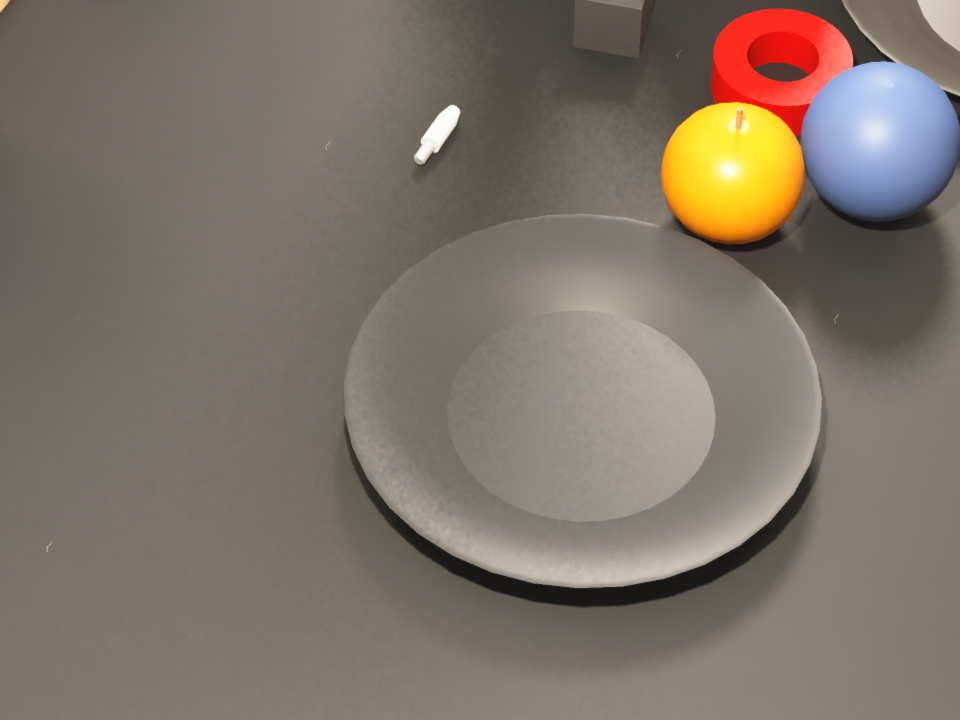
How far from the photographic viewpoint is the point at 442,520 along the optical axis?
96.9 cm

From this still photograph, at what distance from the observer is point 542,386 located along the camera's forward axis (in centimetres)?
102.5

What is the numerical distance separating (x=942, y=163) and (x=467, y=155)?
0.21 metres

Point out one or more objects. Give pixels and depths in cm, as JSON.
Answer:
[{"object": "plate", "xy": [582, 400], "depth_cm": 102.0}]

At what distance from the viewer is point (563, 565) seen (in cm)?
95.6

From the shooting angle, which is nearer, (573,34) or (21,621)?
(21,621)

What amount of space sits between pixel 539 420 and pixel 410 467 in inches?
2.34

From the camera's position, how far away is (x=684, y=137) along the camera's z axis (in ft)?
3.45

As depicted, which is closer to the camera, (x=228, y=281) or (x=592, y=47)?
(x=228, y=281)

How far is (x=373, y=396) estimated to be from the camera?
100.7 centimetres

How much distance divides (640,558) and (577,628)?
0.04 meters

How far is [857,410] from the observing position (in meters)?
1.02

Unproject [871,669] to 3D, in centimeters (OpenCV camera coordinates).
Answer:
(14.5, 11.5, 94.5)

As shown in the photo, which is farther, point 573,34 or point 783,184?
point 573,34

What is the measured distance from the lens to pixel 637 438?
1.01 metres

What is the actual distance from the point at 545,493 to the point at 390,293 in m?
0.11

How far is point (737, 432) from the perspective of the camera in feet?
3.30

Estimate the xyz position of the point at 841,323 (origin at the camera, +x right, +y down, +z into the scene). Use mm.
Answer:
(149, -15, 1051)
